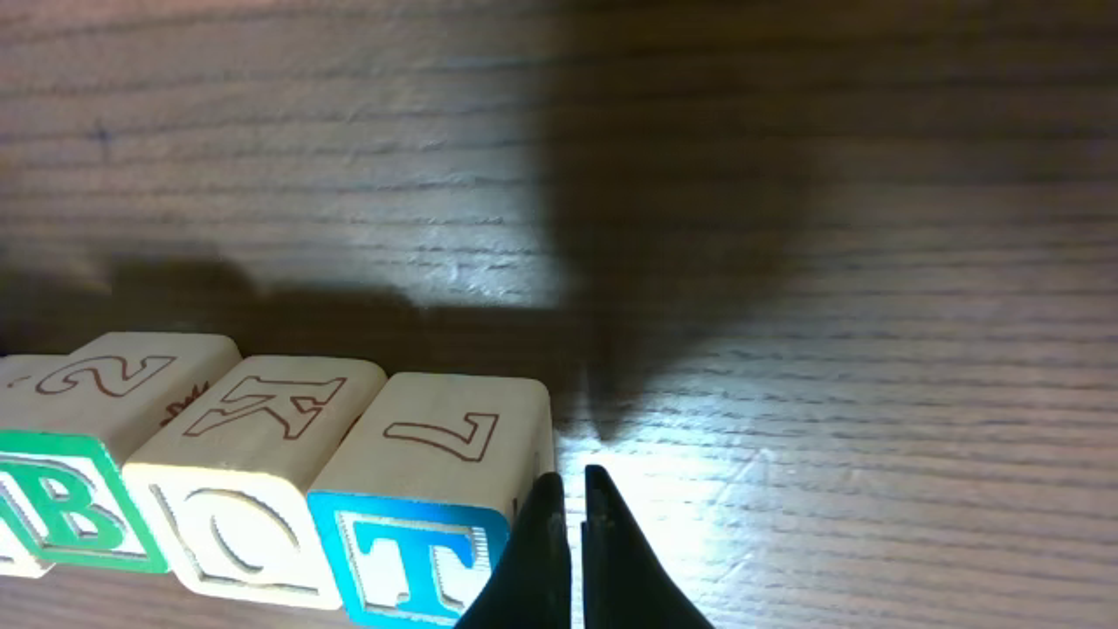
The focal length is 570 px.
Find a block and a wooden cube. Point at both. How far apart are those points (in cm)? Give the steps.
Block: at (421, 488), depth ~ 7.8 cm
Wooden cube: at (95, 404), depth ~ 9.1 cm
Gap across the image ~ 5.7 cm
Depth gap = 9.1 - 7.8 = 1.3 cm
Straight-line distance = sqrt(gap across the image**2 + depth gap**2) = sqrt(5.7**2 + 1.3**2) = 5.8 cm
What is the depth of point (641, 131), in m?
0.078
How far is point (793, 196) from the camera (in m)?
0.078
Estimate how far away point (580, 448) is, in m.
0.105
